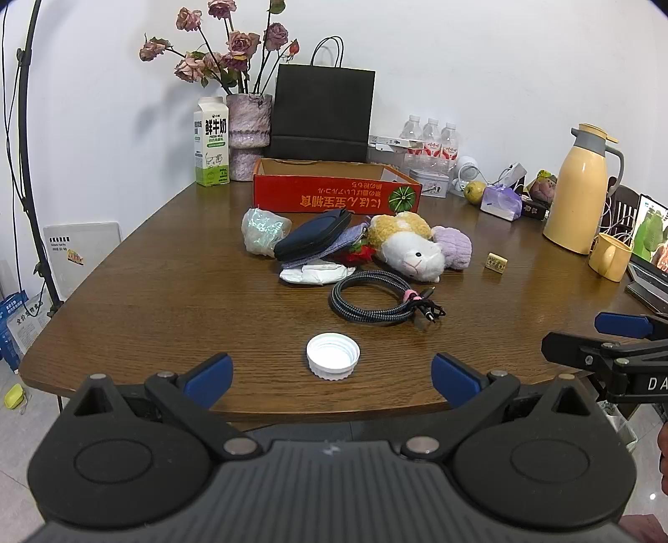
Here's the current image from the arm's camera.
what is distance between the milk carton at pixel (211, 141) and pixel (553, 226)
Measure in centimetres.
=> 88.0
I want the depth gap: how far behind the milk carton at pixel (211, 141) is pixel (151, 142)? Measure in centimetres.
=> 11.2
Report the depth value at pixel (143, 113). Measure in centimetres.
=> 75.2
How far apart, point to point, are pixel (338, 57) and pixel (151, 142)? Measure in centimetres.
=> 63.6
